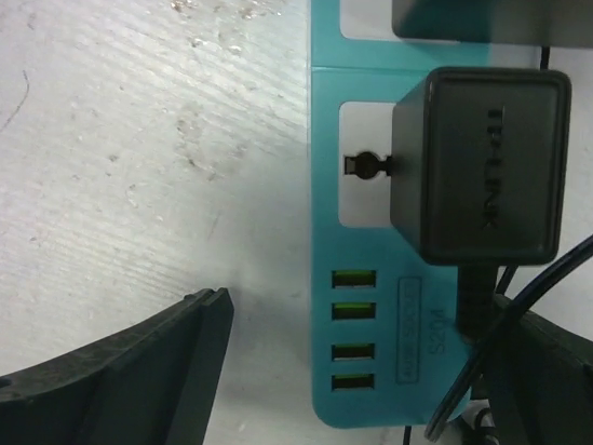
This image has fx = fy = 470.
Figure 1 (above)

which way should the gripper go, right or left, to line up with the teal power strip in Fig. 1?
right
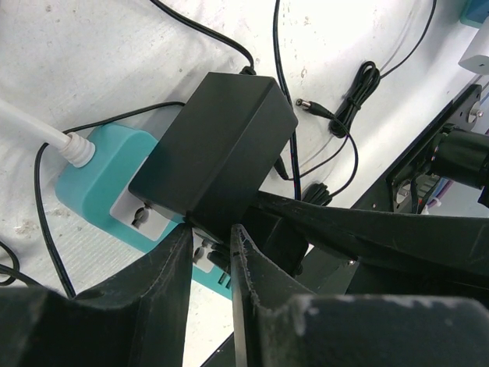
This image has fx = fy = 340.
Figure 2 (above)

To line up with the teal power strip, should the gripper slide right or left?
left
